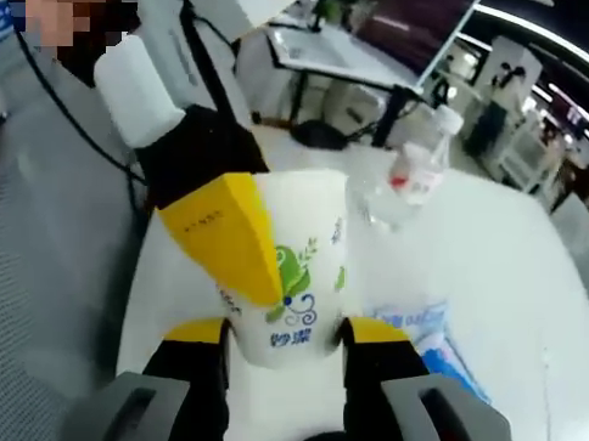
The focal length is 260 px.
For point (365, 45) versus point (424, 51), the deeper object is point (365, 45).
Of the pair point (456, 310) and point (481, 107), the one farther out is point (481, 107).
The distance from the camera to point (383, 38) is 17.4 inches.
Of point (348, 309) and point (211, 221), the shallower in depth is point (211, 221).
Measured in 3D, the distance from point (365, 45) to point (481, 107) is 127.6 inches.
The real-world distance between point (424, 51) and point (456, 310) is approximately 16.5 inches.
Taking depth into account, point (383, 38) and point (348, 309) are 21.5 inches apart.
